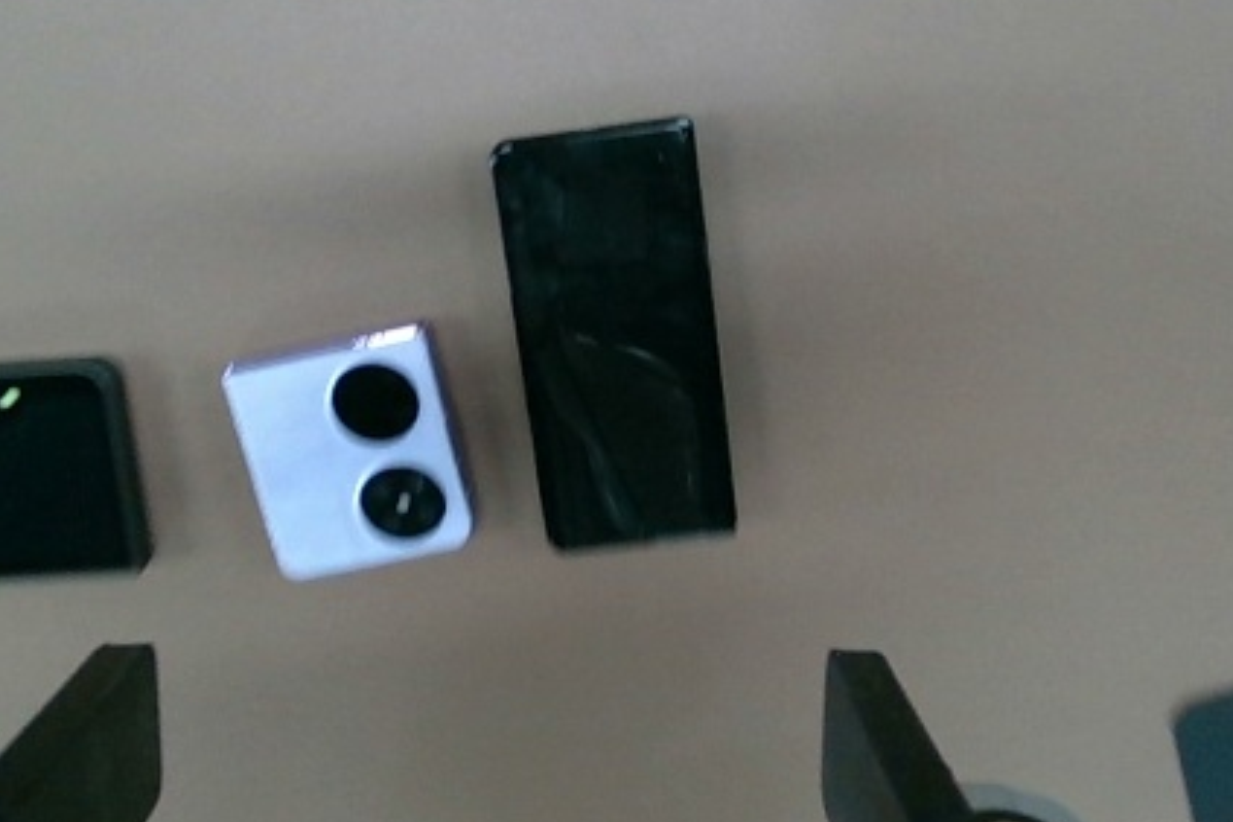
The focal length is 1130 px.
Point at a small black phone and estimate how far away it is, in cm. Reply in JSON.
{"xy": [599, 205], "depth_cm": 39.4}
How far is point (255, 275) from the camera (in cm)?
41.6
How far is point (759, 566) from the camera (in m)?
0.44
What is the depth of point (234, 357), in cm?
42.3
